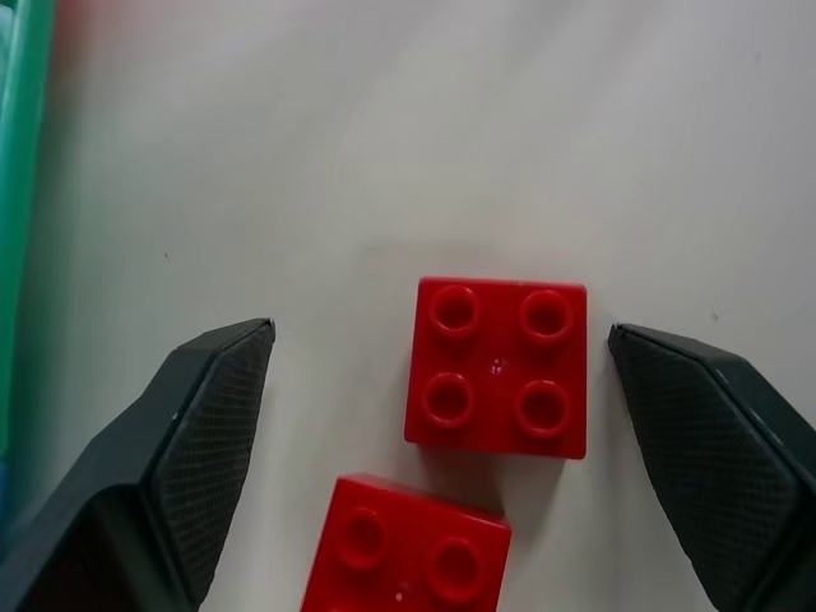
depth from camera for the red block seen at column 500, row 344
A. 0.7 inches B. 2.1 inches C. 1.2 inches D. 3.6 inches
D
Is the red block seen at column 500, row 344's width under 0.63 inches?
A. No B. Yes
A
